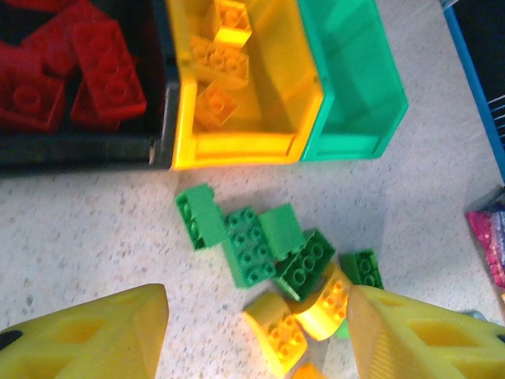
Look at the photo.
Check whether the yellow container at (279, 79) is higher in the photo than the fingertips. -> Yes.
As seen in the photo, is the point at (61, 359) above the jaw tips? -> No.
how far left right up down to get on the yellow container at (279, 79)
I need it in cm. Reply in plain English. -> Approximately 2.0 centimetres right and 3.4 centimetres up.
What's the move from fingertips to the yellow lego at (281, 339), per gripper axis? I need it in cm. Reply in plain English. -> 2.0 centimetres right, 14.9 centimetres down and 10.0 centimetres forward, relative to the hand.
